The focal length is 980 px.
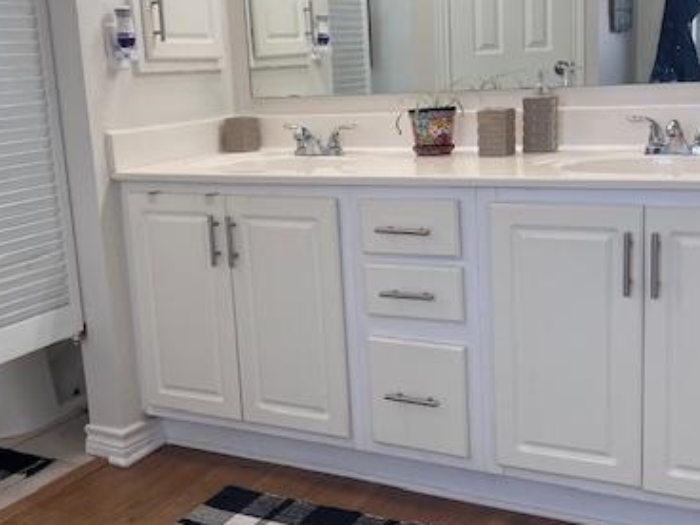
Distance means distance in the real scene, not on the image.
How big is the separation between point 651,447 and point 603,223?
0.48 m

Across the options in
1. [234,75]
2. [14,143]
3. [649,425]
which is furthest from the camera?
[234,75]

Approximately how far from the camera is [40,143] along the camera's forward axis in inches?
98.7

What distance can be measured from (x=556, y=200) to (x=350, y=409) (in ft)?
2.46

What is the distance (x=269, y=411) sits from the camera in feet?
8.27

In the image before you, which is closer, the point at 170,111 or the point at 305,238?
the point at 305,238

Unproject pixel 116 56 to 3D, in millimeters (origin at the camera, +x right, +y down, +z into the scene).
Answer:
(-610, -540, 2563)

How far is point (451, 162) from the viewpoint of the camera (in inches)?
95.1

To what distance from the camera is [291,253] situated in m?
2.38

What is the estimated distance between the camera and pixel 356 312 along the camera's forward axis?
234 cm

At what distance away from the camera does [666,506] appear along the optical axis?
2.12 m

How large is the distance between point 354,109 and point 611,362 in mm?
1162

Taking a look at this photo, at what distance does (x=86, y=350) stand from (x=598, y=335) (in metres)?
1.40

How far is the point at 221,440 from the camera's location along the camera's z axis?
8.91 feet

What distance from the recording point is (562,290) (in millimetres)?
2059

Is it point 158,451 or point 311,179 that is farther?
point 158,451

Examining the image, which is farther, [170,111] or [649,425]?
[170,111]

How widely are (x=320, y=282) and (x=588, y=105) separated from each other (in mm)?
829

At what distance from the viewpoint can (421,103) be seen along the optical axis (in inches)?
108

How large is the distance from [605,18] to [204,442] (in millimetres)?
1556

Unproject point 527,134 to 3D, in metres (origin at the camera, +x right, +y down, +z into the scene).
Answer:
(0.45, -0.33, 2.49)

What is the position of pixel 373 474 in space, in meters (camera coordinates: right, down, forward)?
(0.06, 0.54, 2.49)

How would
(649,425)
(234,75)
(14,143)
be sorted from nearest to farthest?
(649,425) → (14,143) → (234,75)
